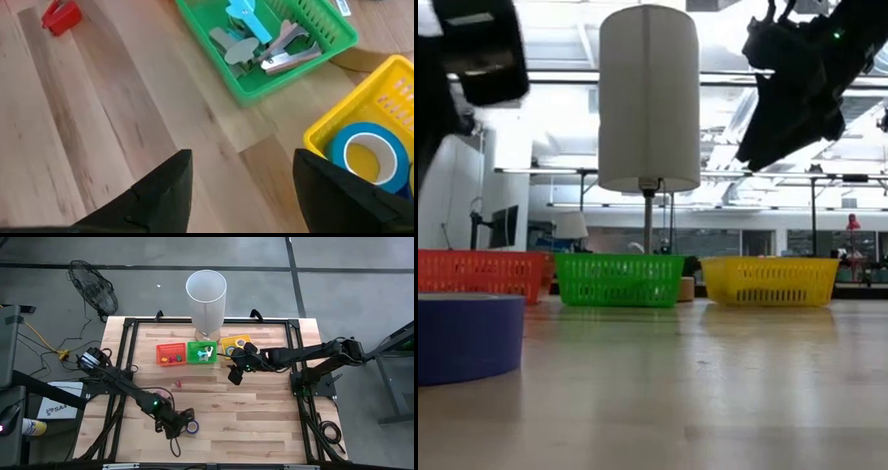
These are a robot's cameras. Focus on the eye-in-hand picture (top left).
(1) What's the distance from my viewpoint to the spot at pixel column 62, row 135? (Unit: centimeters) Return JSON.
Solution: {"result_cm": 27.4}
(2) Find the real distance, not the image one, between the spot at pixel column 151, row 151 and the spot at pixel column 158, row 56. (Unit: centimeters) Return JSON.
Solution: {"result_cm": 9.8}
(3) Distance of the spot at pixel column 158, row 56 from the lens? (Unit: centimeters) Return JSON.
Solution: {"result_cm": 30.2}
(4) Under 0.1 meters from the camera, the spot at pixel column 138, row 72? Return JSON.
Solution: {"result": false}
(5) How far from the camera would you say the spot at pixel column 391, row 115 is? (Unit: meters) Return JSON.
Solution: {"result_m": 0.264}
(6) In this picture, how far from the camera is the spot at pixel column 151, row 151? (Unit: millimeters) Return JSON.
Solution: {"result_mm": 266}
